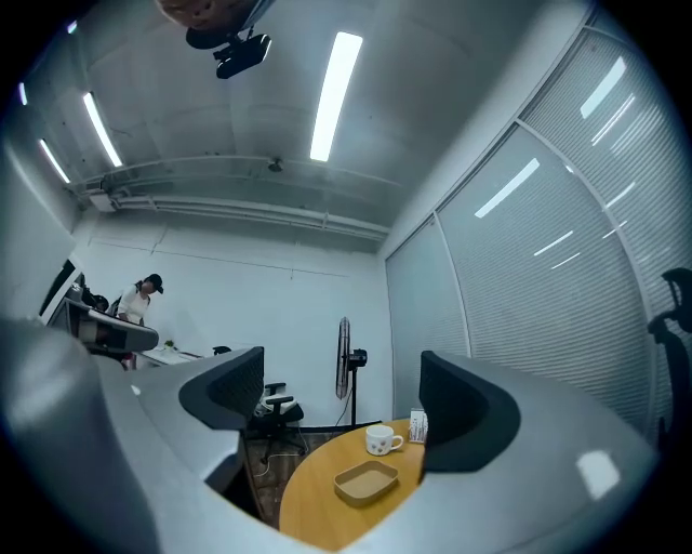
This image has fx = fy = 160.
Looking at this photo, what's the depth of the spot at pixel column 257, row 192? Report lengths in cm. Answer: 231.9 centimeters
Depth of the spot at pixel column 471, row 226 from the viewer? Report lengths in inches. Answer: 39.7 inches
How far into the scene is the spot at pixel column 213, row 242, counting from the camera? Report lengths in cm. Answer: 200.7 centimeters
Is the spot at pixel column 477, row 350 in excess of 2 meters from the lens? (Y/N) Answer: N
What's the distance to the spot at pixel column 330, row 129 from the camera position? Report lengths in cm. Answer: 114.7 centimeters
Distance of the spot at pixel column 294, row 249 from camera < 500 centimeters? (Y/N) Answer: Y
